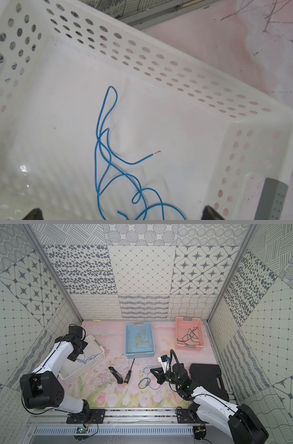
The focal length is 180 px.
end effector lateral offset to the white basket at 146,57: Right 2.5 cm.
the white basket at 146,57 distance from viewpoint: 18.7 cm.
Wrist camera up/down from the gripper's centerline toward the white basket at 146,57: Up.
